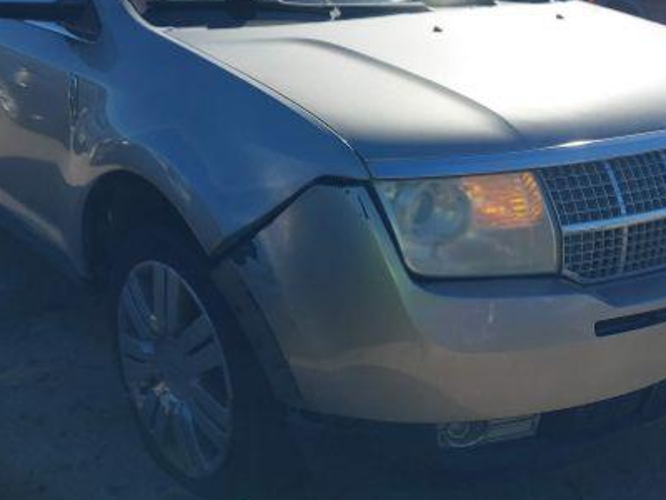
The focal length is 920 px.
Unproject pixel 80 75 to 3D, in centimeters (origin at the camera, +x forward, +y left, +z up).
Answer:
(283, 78, 54)

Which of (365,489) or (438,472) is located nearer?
(438,472)

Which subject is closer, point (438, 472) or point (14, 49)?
point (438, 472)

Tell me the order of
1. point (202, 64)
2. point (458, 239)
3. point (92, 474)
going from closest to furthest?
point (458, 239) < point (202, 64) < point (92, 474)

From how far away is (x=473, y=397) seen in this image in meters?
2.08

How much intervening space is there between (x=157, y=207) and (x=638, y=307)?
1.32m

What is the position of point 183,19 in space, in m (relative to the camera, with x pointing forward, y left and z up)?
(2.75, 0.45, 0.69)

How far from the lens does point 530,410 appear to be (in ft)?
7.02

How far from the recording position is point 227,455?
2.46m

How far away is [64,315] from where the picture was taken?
13.2 feet

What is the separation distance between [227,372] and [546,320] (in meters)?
0.82

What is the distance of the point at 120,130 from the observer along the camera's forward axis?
2.60 meters

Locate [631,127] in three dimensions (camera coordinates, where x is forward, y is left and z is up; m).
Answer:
(2.23, -0.72, 0.30)

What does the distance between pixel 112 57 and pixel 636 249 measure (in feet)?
5.16

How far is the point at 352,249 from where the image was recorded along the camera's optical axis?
78.9 inches

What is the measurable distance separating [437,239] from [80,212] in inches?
55.1

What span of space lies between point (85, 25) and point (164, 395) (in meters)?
1.18

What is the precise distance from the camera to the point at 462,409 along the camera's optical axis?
6.86 ft

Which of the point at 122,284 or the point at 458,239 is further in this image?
the point at 122,284

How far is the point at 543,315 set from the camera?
2042 millimetres

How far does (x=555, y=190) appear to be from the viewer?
2091 mm

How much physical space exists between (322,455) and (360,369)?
0.91ft

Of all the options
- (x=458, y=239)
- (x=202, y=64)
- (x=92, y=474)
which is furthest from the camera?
(x=92, y=474)
